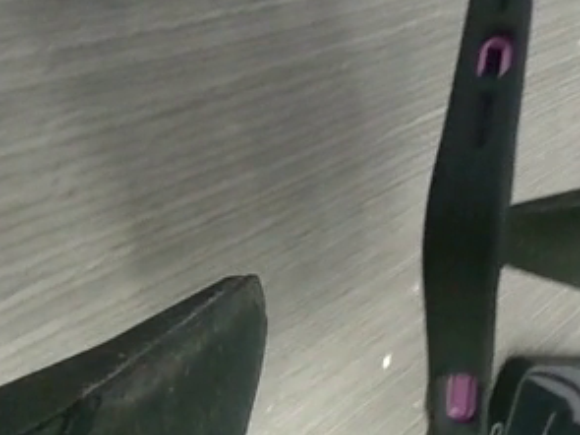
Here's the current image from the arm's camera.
Operator: Depth difference? point (209,75) vs. point (109,349). Report lengths in cm.
Robot: 11.4
Operator: I'd like the distance from the camera to point (219,256). Report lengths in cm.
Robot: 24.9
Operator: Who is nearer to the camera, point (87,32) or point (354,406)?
Robot: point (87,32)
Operator: Next, the distance between point (219,256) and point (209,75). Report lengths in cm.
Robot: 5.1
Operator: I'd like to know how much farther point (126,166) is than point (231,311) from where the camera is. Report lengths in cm.
Robot: 8.3
Operator: What is the direct line distance between point (109,349) and point (354,406)? Report lengths in cm.
Robot: 21.7
